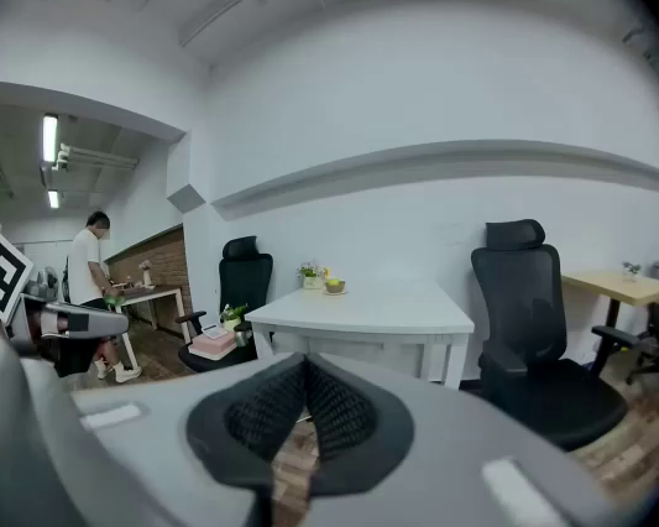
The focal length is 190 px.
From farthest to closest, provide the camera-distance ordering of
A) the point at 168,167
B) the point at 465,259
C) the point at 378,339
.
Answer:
the point at 168,167 → the point at 465,259 → the point at 378,339

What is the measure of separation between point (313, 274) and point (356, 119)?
0.927 meters

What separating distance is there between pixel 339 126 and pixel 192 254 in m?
1.497

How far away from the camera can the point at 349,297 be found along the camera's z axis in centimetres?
86.3

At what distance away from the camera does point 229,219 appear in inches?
55.42

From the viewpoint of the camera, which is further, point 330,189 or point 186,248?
point 186,248

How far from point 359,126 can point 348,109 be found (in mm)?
145

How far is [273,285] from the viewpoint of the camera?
1.336m

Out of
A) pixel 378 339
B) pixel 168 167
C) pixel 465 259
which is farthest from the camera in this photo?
pixel 168 167

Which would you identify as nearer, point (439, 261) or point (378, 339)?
point (378, 339)

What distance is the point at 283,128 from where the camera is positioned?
102.3 centimetres

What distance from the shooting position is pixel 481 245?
918mm

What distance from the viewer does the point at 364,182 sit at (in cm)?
107.2

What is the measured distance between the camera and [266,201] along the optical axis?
4.194 feet

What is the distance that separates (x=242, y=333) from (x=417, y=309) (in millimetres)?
962

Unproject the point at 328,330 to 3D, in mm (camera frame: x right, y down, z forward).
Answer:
(-2, 226, 606)

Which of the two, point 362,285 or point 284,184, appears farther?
point 284,184

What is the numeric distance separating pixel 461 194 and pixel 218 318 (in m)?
1.891

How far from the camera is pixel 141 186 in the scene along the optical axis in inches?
68.90

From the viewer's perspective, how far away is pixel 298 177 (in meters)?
1.118

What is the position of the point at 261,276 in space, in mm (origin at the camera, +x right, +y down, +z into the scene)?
(-468, 91, 1231)

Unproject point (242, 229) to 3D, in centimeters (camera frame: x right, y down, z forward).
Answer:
(-68.6, -27.3, 137.5)

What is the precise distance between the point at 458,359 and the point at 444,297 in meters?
0.269
